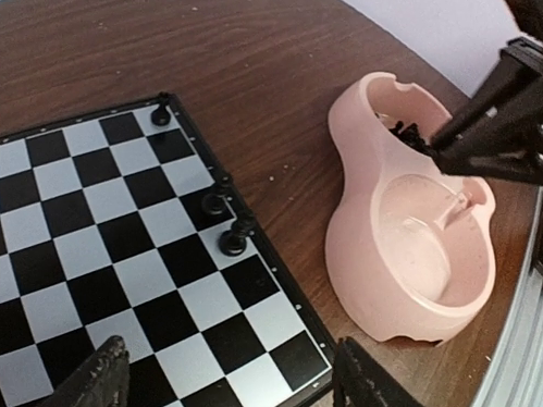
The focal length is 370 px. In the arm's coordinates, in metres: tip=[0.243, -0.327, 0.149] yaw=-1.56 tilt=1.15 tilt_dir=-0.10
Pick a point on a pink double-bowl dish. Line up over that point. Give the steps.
Pink double-bowl dish: pixel (410, 255)
Where the gripper would land: (181, 393)
Offset right in the picture ≈ 0.193 m
Offset up in the picture ≈ 0.113 m
Picture right, in the arm's axes = (cos(yaw), sin(yaw)) = (cos(-1.56), sin(-1.56)) = (0.011, -1.000)
Picture up, in the arm's axes = (-sin(yaw), cos(yaw)) = (1.000, 0.011)
Move = offset right * picture right + offset up * picture up = 0.193 * (0.011, -1.000) + 0.113 * (1.000, 0.011) = (0.115, -0.192) m
Target = tip + move = (0.243, -0.327) + (0.115, -0.192) = (0.358, -0.519) m
Distance to move = sqrt(0.115^2 + (-0.192)^2) = 0.224 m
Lined up to begin with (within 0.02 m)? 0.224 >= 0.02, so no
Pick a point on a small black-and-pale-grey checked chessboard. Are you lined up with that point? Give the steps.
Small black-and-pale-grey checked chessboard: pixel (79, 230)
Where the gripper would land: (181, 393)
Offset right in the picture ≈ -0.077 m
Offset up in the picture ≈ 0.097 m
Picture right, in the arm's axes = (cos(yaw), sin(yaw)) = (cos(-1.56), sin(-1.56)) = (0.011, -1.000)
Picture up, in the arm's axes = (-sin(yaw), cos(yaw)) = (1.000, 0.011)
Move = offset right * picture right + offset up * picture up = -0.077 * (0.011, -1.000) + 0.097 * (1.000, 0.011) = (0.096, 0.078) m
Target = tip + move = (0.243, -0.327) + (0.096, 0.078) = (0.339, -0.249) m
Distance to move = sqrt(0.096^2 + 0.078^2) = 0.124 m
Lined up (within 0.02 m)? 0.124 >= 0.02, so no
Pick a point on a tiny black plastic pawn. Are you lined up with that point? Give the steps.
Tiny black plastic pawn: pixel (159, 115)
Where the gripper would land: (181, 393)
Offset right in the picture ≈ -0.038 m
Offset up in the picture ≈ 0.208 m
Picture right, in the arm's axes = (cos(yaw), sin(yaw)) = (cos(-1.56), sin(-1.56)) = (0.011, -1.000)
Picture up, in the arm's axes = (-sin(yaw), cos(yaw)) = (1.000, 0.011)
Move = offset right * picture right + offset up * picture up = -0.038 * (0.011, -1.000) + 0.208 * (1.000, 0.011) = (0.208, 0.040) m
Target = tip + move = (0.243, -0.327) + (0.208, 0.040) = (0.451, -0.287) m
Distance to move = sqrt(0.208^2 + 0.040^2) = 0.212 m
Lined up (within 0.02 m)? 0.212 >= 0.02, so no
